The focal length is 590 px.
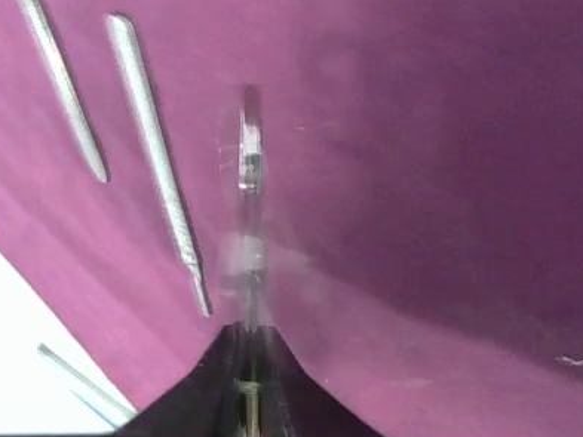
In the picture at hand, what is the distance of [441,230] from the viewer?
0.120 m

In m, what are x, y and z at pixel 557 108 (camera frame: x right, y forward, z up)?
(0.039, 0.089, 0.016)

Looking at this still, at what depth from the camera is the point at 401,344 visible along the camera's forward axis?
154mm

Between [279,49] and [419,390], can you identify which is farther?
[419,390]

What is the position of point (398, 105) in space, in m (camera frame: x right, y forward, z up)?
(0.019, 0.109, 0.020)

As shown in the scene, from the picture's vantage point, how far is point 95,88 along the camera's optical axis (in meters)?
0.182

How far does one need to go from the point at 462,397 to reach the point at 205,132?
96mm

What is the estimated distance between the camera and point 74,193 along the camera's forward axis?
254 mm

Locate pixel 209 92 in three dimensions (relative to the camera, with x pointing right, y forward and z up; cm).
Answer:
(-2.0, 14.4, 3.0)

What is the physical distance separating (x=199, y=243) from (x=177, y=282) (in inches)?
1.69

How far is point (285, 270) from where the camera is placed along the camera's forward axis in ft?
0.560

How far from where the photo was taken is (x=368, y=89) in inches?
4.36

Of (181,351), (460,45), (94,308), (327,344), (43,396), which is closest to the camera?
(460,45)

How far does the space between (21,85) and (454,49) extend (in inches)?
7.09

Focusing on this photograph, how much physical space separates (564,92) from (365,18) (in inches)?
1.35

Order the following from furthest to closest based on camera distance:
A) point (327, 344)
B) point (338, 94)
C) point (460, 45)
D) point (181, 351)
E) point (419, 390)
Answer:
point (181, 351) > point (327, 344) > point (419, 390) > point (338, 94) > point (460, 45)

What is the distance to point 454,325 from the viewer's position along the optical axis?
13.5 cm

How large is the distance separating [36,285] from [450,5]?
1.386 feet

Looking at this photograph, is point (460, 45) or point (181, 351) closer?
point (460, 45)

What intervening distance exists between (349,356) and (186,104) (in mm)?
88

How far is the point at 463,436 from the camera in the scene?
16.0 centimetres

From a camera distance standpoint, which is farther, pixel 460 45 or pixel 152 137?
pixel 152 137

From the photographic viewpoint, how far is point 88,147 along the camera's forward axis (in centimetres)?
21.0
